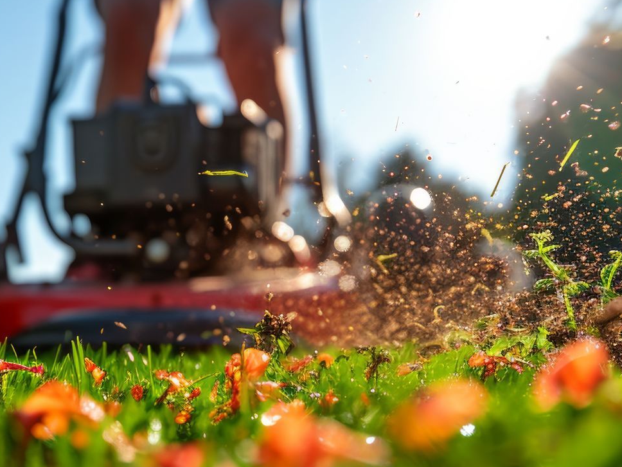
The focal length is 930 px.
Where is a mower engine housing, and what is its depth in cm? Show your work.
Location: (169, 187)
Edge pixels: (66, 204), (281, 167)
Size in the image = sqrt((281 - 66)**2 + (204 - 167)**2) = 218 px
True size ~ 29.8 cm
Depth = focal length * true size / size in the image = 930 * 29.8 / 218 = 127.1 cm
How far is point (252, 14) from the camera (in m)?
1.32
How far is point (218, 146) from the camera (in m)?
1.26
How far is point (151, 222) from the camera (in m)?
1.32
